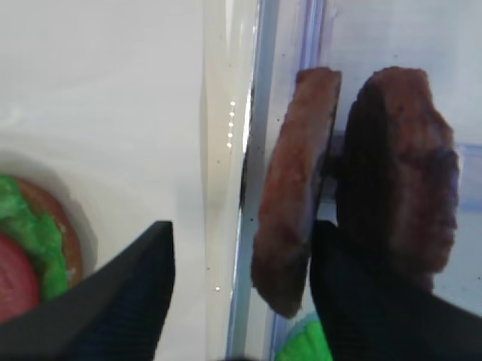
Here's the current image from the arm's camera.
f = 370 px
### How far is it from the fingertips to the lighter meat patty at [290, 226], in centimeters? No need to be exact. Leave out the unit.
3

